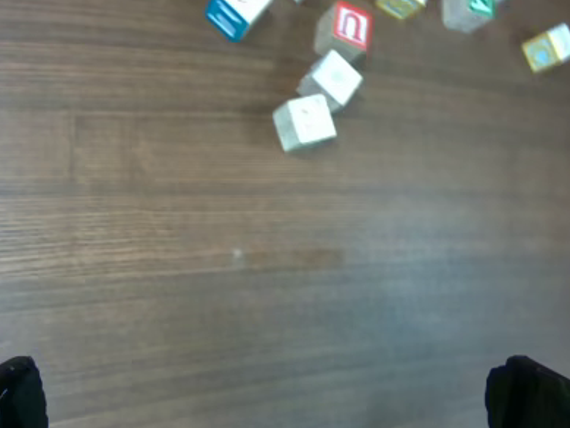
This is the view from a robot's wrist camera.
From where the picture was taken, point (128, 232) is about 29.8 centimetres away.
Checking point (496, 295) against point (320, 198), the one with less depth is point (320, 198).
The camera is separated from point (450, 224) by 40.6 centimetres.
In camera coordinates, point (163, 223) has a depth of 30.8 centimetres.
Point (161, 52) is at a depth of 32.1 centimetres.
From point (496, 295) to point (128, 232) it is 31.4 centimetres.
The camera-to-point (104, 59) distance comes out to 30.5 centimetres.
